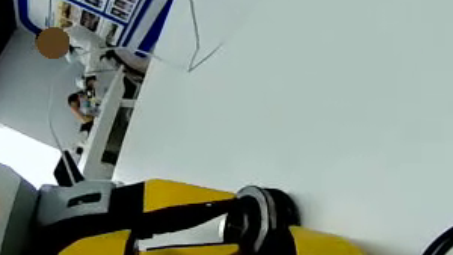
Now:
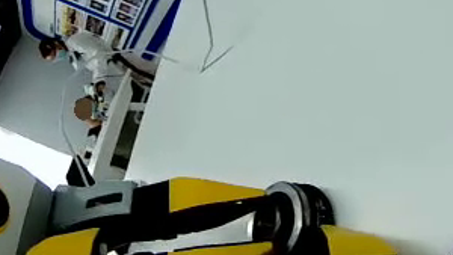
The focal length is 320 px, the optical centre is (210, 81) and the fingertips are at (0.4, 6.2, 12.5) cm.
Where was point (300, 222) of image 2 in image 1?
[266, 226]
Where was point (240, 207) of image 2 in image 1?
[211, 209]
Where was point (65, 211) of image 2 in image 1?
[48, 210]
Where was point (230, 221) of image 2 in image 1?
[203, 222]
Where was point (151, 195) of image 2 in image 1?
[128, 195]
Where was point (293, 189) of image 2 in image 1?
[261, 193]
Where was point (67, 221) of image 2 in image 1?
[49, 218]
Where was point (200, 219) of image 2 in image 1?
[173, 219]
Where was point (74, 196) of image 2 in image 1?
[57, 195]
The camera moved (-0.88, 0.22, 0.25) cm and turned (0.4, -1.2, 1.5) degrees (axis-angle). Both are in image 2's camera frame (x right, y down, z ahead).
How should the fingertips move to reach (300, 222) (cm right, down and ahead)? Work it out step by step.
In image 1: (266, 226)
Lens distortion: too large to triangulate
Estimated depth ≈ 12.0 cm
Right of the camera ≈ 3.8 cm
Down from the camera ≈ 5.9 cm
From the fingertips = (right, down, depth) - fingertips = (3.8, 5.9, 12.0) - (0.4, 6.2, 12.5) = (3.4, -0.3, -0.5) cm
Would closing now pinch that exact spot? maybe
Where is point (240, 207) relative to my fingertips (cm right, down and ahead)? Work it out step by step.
In image 1: (211, 209)
Lens distortion: too large to triangulate
Estimated depth ≈ 14.1 cm
Right of the camera ≈ 1.4 cm
Down from the camera ≈ 5.9 cm
From the fingertips = (right, down, depth) - fingertips = (1.4, 5.9, 14.1) - (0.4, 6.2, 12.5) = (1.0, -0.3, 1.6) cm
Would closing now pinch that exact spot? no
